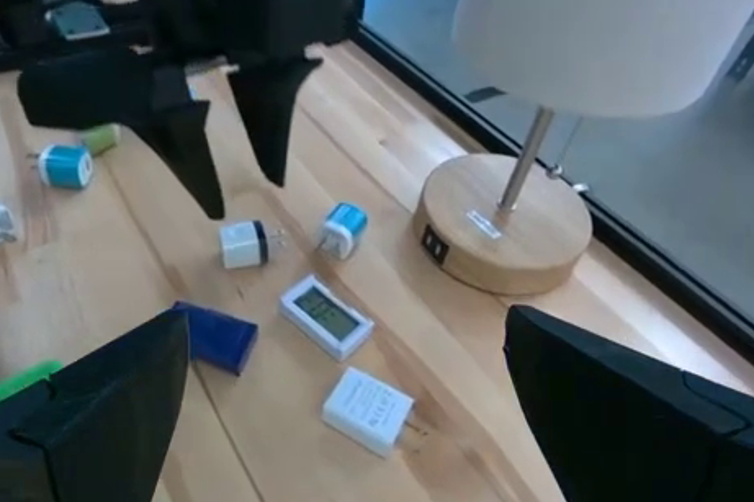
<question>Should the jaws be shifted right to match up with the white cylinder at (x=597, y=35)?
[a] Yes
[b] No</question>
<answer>[a] Yes</answer>
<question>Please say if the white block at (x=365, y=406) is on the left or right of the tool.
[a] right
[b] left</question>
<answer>[a] right</answer>
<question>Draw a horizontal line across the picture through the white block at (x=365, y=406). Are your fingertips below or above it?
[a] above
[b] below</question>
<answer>[a] above</answer>
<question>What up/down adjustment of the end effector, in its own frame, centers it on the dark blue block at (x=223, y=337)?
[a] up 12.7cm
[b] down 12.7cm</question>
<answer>[b] down 12.7cm</answer>
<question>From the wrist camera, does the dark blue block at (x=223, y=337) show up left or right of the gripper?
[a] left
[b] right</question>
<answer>[a] left</answer>
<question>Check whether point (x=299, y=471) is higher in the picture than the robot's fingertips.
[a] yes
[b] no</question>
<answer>[b] no</answer>
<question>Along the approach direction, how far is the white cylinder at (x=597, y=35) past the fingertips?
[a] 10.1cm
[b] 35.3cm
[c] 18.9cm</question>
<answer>[c] 18.9cm</answer>
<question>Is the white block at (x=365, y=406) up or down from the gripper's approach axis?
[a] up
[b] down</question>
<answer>[b] down</answer>
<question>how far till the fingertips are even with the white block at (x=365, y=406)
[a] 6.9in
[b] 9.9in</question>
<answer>[a] 6.9in</answer>
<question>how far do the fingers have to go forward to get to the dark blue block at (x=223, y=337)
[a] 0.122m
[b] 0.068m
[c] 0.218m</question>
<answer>[c] 0.218m</answer>
